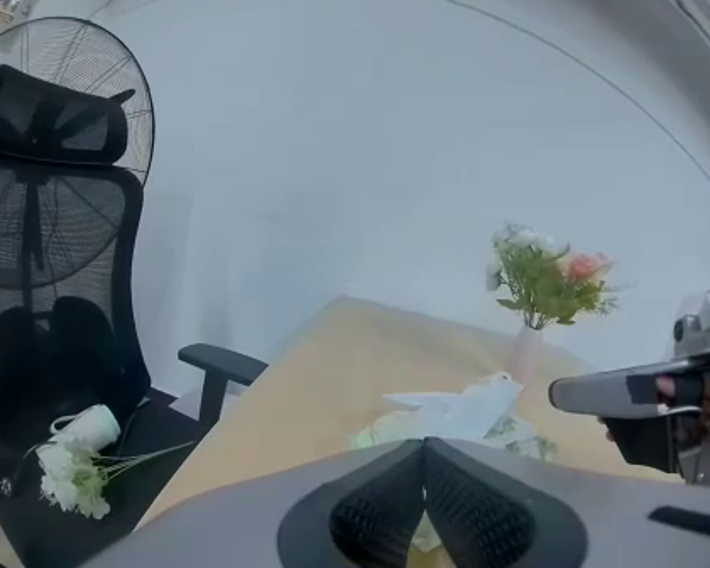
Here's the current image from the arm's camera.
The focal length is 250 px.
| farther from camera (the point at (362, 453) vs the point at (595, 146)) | The point at (595, 146) |
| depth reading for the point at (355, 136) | 89cm |
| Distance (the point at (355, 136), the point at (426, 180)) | 30cm |
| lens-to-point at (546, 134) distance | 79cm |
